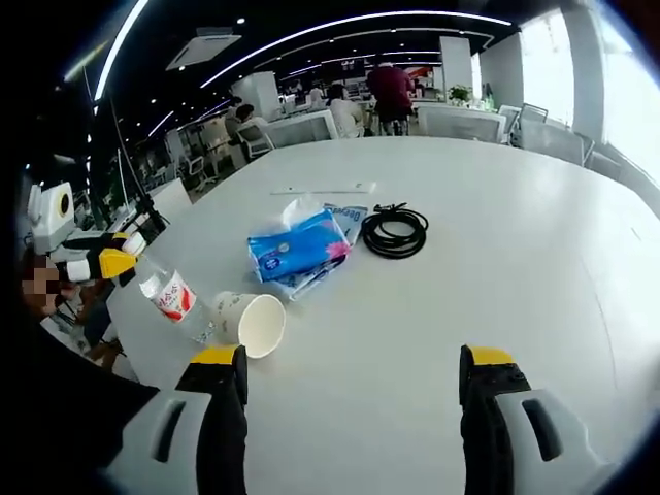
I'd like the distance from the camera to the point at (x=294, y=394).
It's 198 millimetres away.
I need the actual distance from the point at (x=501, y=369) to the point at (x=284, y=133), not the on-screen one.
Around 1360 millimetres, point to point.
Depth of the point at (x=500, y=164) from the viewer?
About 572 millimetres from the camera.
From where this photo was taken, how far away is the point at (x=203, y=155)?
Estimated at 3744 millimetres.
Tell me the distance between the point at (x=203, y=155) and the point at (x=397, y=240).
Around 5174 millimetres.
